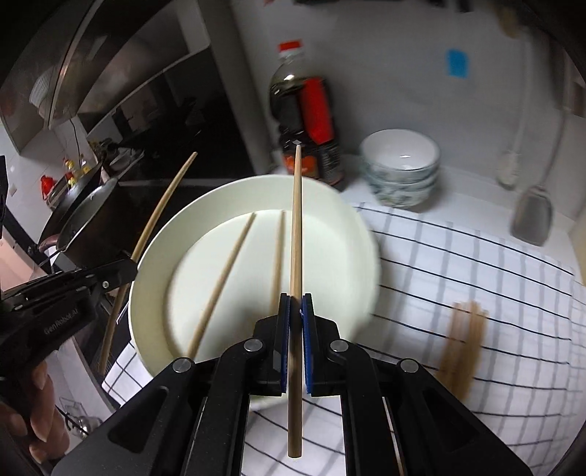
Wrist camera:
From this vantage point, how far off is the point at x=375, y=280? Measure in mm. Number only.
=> 178
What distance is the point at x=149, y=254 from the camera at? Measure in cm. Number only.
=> 27
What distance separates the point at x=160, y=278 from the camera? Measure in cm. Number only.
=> 28
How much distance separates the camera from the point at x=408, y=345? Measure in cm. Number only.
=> 21
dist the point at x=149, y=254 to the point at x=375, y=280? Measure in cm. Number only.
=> 28
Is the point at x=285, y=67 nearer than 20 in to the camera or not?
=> yes
